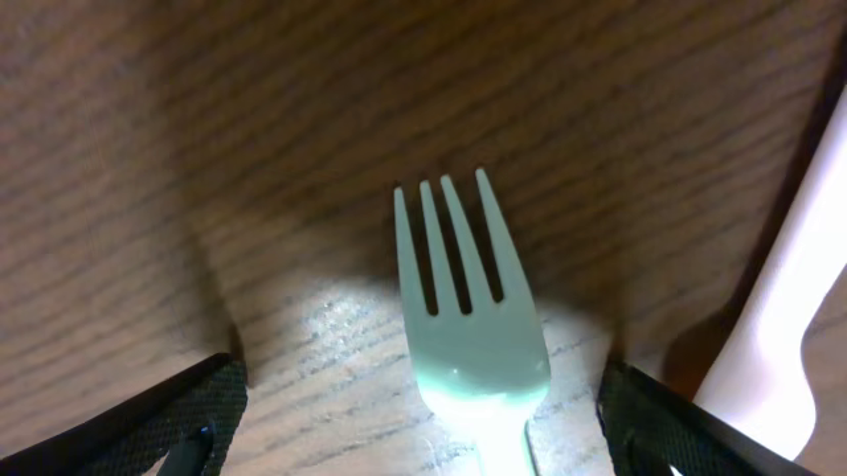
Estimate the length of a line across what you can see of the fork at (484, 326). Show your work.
Physical size ≈ 2.5 cm
Edge pixels: (409, 344), (536, 314)
Size in pixels = √((536 − 409)² + (344 − 314)²) = 130 px
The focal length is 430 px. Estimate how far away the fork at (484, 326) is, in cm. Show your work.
Depth = focal length × physical size ÷ size in pixels = 430 × 2.5 ÷ 130 = 8.3 cm
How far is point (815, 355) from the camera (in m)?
0.089
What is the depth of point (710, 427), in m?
0.065
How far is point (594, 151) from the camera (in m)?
0.076
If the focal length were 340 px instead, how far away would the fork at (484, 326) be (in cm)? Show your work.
Depth = focal length × physical size ÷ size in pixels = 340 × 2.5 ÷ 130 = 6.5 cm
